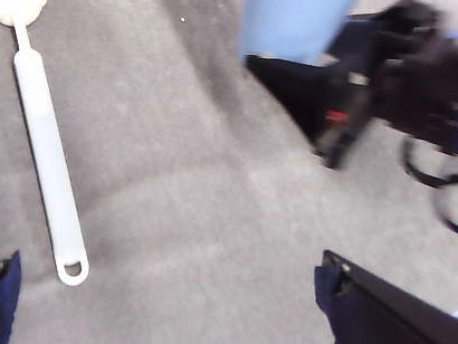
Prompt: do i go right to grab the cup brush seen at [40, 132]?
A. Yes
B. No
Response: B

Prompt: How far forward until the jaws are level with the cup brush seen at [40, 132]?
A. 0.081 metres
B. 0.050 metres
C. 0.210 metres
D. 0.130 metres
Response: C

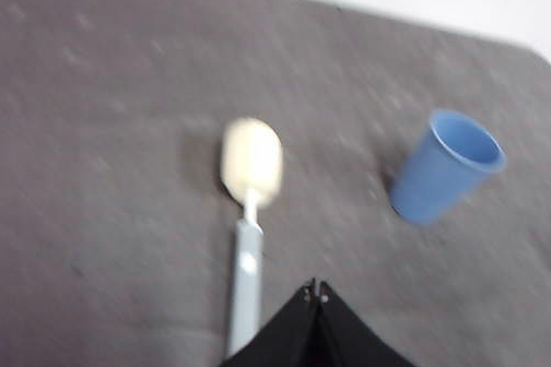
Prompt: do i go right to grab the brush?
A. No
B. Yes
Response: A

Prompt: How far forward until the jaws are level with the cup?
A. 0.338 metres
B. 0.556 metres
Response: A

